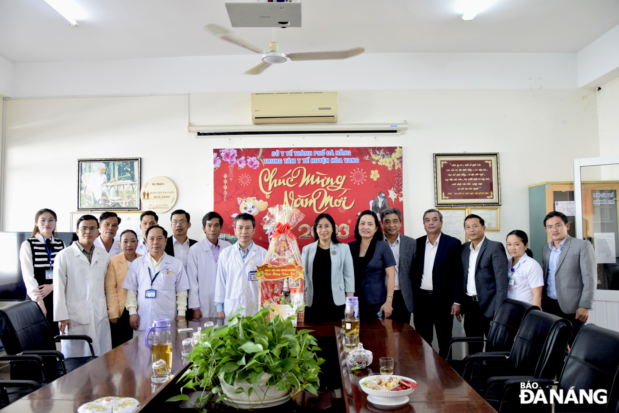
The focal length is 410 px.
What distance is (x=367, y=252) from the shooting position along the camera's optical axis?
11.4 feet

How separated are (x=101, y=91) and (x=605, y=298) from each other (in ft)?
18.5

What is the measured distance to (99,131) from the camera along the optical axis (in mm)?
4609

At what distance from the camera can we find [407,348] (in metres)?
2.21

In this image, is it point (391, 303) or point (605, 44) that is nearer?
point (391, 303)

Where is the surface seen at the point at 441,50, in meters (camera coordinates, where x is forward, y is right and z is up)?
(4.52, 1.46, 1.72)

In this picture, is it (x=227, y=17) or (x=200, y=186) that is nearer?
(x=227, y=17)

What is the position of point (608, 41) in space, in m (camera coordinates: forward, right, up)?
(4.09, 3.00, 1.66)

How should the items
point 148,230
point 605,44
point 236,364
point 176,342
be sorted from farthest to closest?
point 605,44 > point 148,230 > point 176,342 > point 236,364

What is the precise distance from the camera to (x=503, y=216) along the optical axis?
442cm

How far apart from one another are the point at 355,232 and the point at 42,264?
2804mm

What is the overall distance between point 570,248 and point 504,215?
0.97m

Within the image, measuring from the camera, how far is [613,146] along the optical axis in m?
4.32

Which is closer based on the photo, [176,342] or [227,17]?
[176,342]

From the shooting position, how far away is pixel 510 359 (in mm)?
2389

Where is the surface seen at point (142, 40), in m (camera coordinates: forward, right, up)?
(4.17, -1.71, 1.70)

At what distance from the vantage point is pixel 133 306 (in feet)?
10.4

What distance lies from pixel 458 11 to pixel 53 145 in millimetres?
4472

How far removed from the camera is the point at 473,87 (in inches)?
179

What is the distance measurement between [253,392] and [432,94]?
155 inches

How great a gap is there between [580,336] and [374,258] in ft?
5.56

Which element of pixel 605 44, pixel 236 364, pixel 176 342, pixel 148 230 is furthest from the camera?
pixel 605 44

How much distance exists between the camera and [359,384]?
5.51 feet
